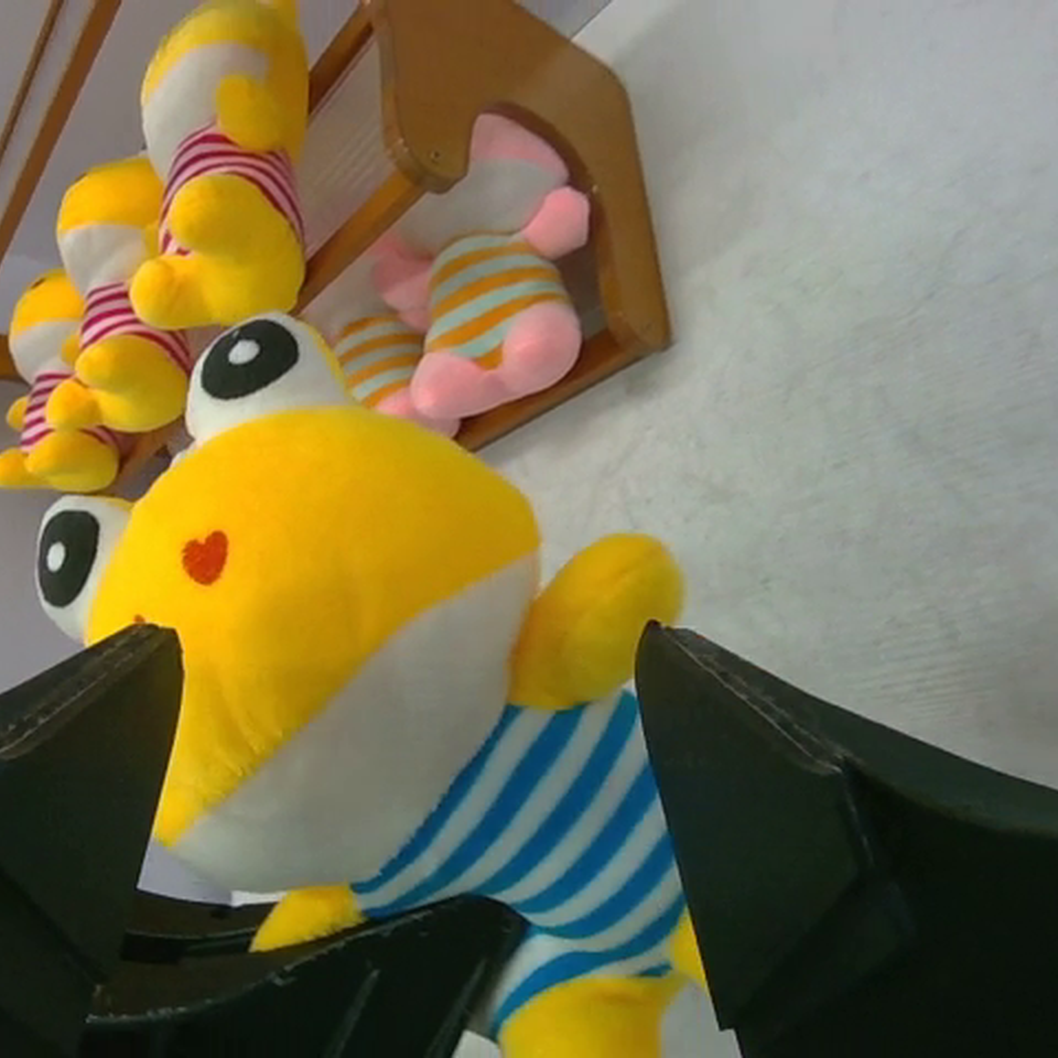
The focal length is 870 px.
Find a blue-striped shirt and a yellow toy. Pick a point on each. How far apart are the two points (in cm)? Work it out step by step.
Blue-striped shirt: at (549, 827), depth ≈ 18.2 cm
Yellow toy: at (128, 386), depth ≈ 51.8 cm
Offset across the image ≈ 24.6 cm
Depth offset = 51.8 - 18.2 = 33.6 cm
Distance = √(offset across the image² + depth offset²) = √(24.6² + 33.6²) = 41.6 cm
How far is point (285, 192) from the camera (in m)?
0.424
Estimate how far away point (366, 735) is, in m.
0.170
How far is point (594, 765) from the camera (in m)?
0.183
